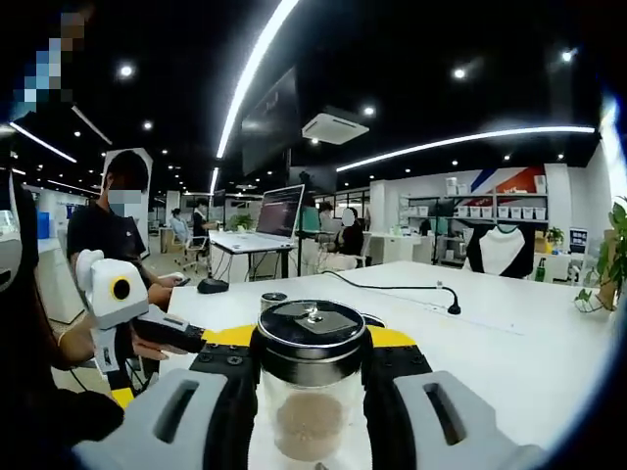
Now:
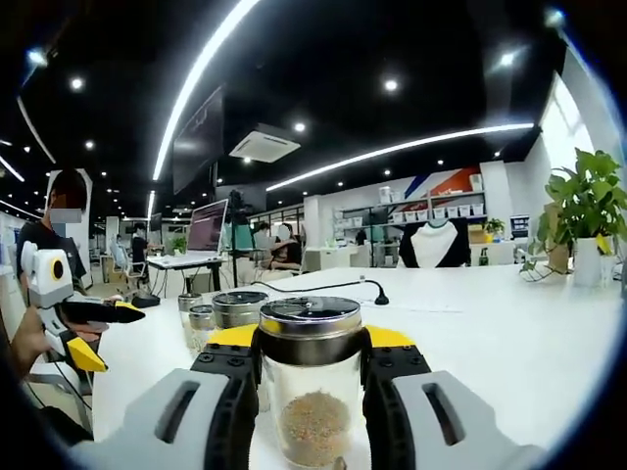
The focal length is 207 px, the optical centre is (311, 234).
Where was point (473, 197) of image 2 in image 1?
[536, 199]
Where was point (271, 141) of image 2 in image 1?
[340, 123]
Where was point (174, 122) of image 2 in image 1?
[238, 104]
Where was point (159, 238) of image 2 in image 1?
[222, 213]
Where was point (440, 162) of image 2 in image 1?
[506, 157]
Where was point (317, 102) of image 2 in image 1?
[385, 86]
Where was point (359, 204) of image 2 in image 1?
[425, 192]
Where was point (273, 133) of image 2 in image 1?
[342, 116]
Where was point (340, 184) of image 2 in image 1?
[407, 171]
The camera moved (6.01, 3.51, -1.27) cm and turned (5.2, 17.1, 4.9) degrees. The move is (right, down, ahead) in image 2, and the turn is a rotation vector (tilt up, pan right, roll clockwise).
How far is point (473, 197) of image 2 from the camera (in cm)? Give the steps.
Match in image 1: (536, 199)
Lens distortion: too large to triangulate
Depth ≈ 363.4 cm
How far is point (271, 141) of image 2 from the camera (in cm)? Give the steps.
Match in image 1: (340, 123)
Lens distortion: too large to triangulate
Depth ≈ 305.2 cm
